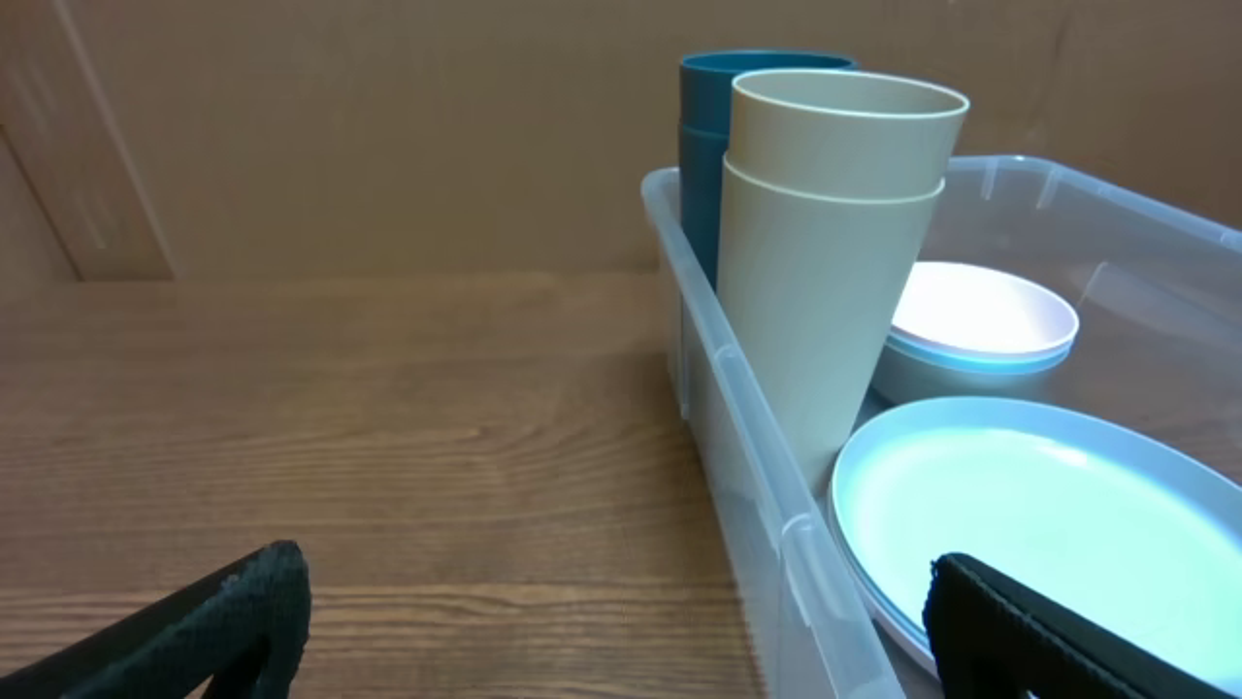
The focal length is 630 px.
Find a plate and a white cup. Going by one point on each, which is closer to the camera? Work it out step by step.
Plate: at (1012, 482), depth ≈ 32.2 cm
White cup: at (843, 134), depth ≈ 21.8 cm
Compare the depths: 21.8 < 32.2
Closer: white cup
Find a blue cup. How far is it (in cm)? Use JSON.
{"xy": [709, 68], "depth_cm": 31.0}
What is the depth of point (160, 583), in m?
0.30
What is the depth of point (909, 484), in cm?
32.3
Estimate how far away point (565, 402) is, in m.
0.42
